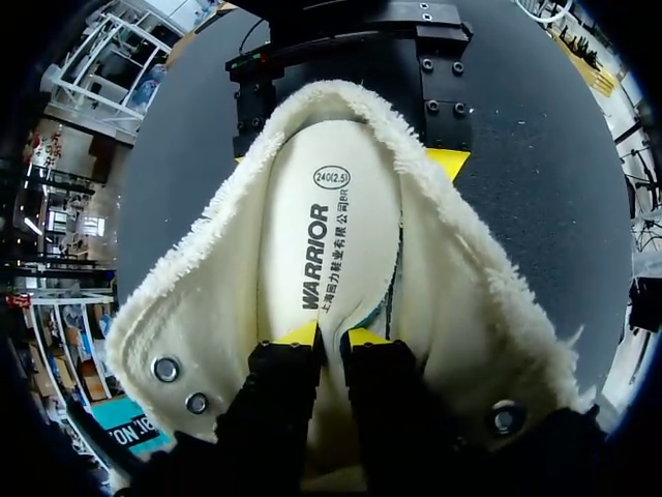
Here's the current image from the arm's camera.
In camera coordinates, the pale printed insole at pixel column 331, row 238 has a depth of 9.9 cm.
The surface at column 462, row 108 has a depth from the camera of 6.5 cm.
Ranking the surface at column 425, row 135 and the surface at column 191, row 189 by depth, the farther comes out as the surface at column 191, row 189.
Looking through the camera, the surface at column 230, row 123 is about 15.4 cm away.
In the depth comparison of the surface at column 224, row 337 and the surface at column 381, row 241, the closer one is the surface at column 224, row 337.
The camera is separated from the surface at column 388, row 64 by 11.5 cm.
